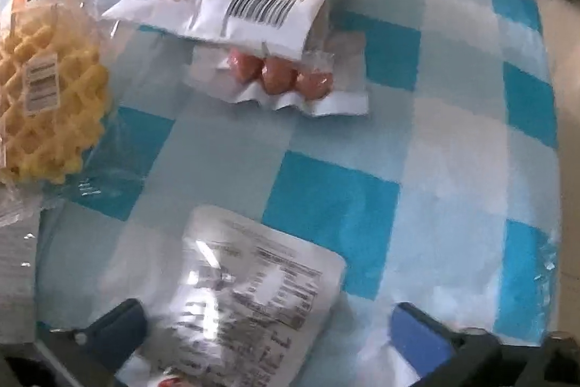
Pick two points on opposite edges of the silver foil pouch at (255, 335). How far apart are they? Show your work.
Real span ≈ 5.7 cm
Edges: (173, 294), (303, 360)
Span in the image = √((303 − 173)² + (360 − 294)²) = 146 px
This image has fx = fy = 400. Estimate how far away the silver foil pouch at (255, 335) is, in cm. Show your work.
Distance from the camera = focal length × real span / span in the image = 400 × 5.7 / 146 = 15.6 cm
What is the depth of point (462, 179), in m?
0.17
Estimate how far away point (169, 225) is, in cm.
16.4
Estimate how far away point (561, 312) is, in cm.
38.8
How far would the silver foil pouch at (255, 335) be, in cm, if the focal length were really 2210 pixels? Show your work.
Distance from the camera = focal length × real span / span in the image = 2210 × 5.7 / 146 = 86.3 cm
